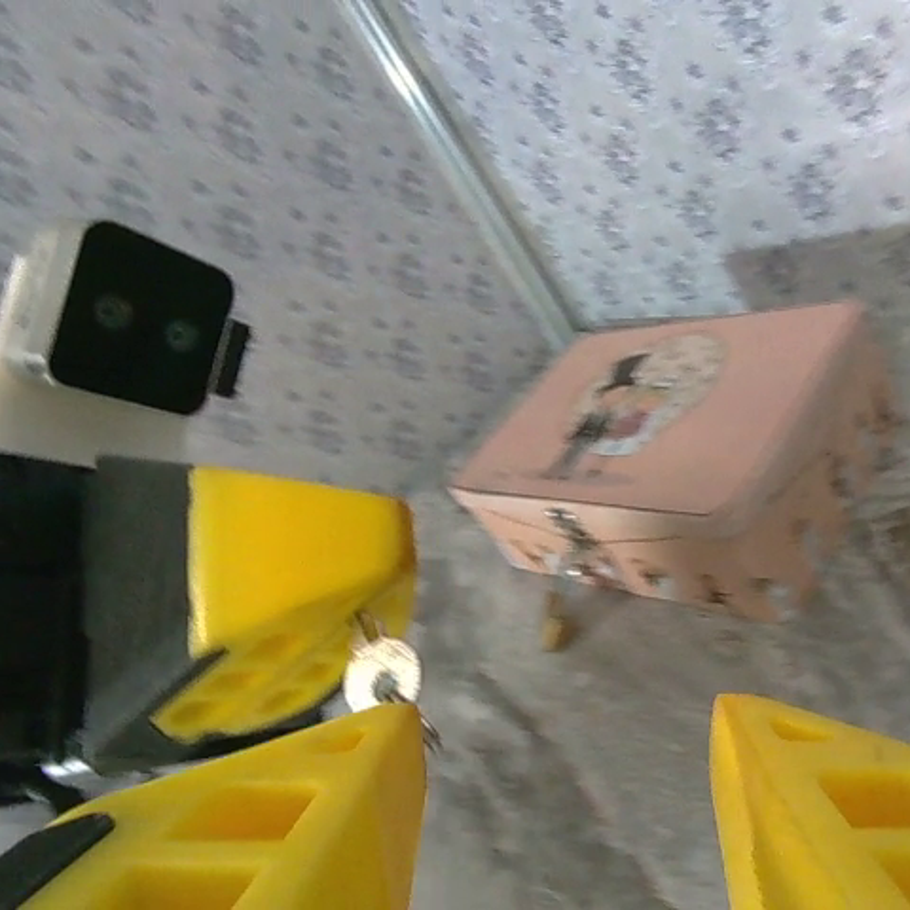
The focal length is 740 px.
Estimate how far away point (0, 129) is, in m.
0.56
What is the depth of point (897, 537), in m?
0.39
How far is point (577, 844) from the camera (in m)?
0.35
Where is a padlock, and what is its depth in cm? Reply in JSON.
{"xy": [558, 624], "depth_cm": 46.4}
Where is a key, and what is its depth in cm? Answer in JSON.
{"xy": [383, 670], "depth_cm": 10.4}
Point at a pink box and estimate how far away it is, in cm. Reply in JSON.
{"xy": [709, 427], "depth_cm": 40.0}
